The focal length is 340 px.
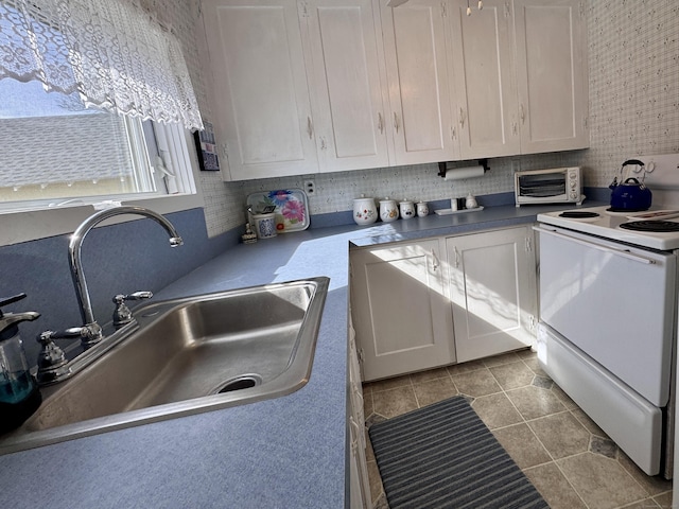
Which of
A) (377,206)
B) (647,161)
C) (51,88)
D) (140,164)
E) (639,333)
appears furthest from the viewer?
(377,206)

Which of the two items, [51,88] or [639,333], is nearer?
[51,88]

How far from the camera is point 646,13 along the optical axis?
1779 millimetres

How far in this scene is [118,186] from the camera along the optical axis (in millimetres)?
1291

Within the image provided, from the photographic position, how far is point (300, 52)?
1.90m

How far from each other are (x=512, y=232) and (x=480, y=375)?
86cm

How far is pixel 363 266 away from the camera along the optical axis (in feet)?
6.13

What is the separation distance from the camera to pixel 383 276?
189 centimetres

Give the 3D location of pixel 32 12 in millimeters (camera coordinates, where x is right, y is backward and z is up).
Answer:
(-680, -752, 537)

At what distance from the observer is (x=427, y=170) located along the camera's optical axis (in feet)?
7.98

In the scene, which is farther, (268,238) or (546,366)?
(268,238)

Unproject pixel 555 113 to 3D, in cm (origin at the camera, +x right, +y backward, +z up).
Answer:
(140, -221, 91)

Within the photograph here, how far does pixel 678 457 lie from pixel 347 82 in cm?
213

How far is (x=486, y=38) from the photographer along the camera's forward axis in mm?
2051

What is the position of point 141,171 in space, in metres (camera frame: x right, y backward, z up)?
(-0.85, -1.46, 0.36)

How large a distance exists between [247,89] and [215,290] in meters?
1.29

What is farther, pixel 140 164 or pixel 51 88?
pixel 140 164

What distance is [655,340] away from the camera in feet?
3.76

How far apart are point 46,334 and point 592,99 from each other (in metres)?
2.91

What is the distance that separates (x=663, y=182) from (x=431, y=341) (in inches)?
55.8

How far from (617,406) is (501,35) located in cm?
206

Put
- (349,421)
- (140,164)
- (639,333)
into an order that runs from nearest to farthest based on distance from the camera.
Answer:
(349,421)
(639,333)
(140,164)

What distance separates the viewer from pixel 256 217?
7.43 feet
